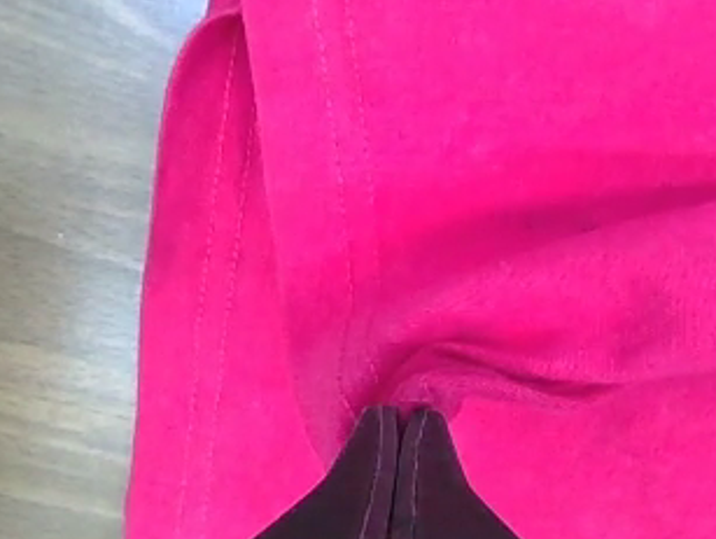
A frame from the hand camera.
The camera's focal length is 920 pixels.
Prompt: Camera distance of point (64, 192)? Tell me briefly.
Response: The camera's distance to point (64, 192) comes out to 0.22 m.

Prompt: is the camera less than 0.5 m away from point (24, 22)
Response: yes

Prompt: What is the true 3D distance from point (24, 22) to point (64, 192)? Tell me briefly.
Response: Point (24, 22) and point (64, 192) are 0.04 m apart.

